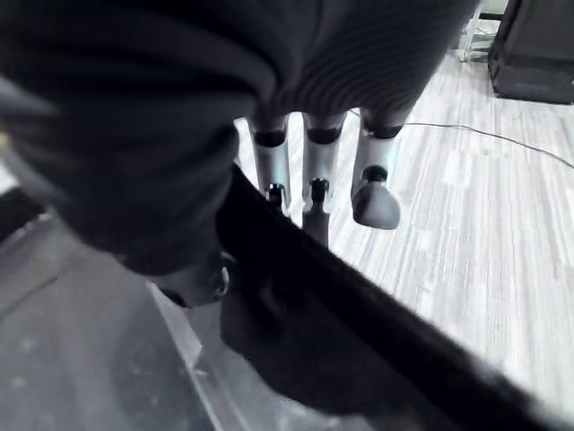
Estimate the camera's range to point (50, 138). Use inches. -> 2.0 in
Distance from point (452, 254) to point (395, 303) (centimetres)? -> 74.5 cm
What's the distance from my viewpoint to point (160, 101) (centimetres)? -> 5.1 cm
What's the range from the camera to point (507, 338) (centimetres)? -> 56.6 cm
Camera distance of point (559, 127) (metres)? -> 0.967 m
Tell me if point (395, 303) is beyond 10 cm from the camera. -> no
